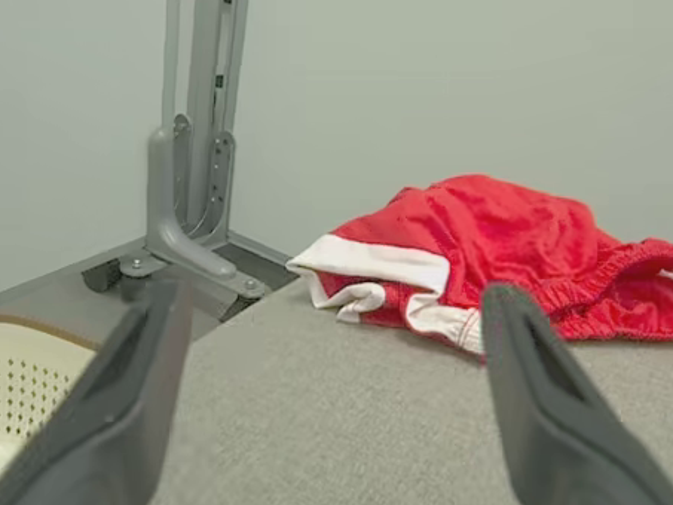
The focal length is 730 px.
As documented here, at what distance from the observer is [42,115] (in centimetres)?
84.5

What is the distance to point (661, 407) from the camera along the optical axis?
38.7 centimetres

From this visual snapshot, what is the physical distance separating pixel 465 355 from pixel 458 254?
6.9cm

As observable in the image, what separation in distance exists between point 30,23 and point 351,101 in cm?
42.6

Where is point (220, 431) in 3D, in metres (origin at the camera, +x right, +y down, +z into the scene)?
(-0.054, 0.084, 0.334)

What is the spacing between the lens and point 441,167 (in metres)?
0.97

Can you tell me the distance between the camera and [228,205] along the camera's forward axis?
1180 millimetres

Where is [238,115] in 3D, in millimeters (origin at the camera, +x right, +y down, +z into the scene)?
(-150, -215, 1119)

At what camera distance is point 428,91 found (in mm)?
947

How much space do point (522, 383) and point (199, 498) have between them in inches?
9.51

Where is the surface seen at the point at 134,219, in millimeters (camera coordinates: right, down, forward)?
(-292, -50, 1041)

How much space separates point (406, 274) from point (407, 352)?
4.7cm

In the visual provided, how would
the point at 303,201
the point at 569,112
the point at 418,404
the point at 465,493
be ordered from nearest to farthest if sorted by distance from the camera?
the point at 465,493 < the point at 418,404 < the point at 569,112 < the point at 303,201

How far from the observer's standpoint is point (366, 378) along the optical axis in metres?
0.38

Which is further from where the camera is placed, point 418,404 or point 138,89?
point 138,89

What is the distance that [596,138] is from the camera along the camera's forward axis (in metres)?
0.86

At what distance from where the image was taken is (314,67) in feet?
3.37

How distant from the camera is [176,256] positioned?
107.0 cm

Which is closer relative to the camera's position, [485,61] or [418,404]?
[418,404]

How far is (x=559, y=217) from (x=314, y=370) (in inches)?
8.25

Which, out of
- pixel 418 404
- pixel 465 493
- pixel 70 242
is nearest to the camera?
pixel 465 493

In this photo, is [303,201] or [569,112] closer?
[569,112]

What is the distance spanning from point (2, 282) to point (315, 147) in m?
0.47
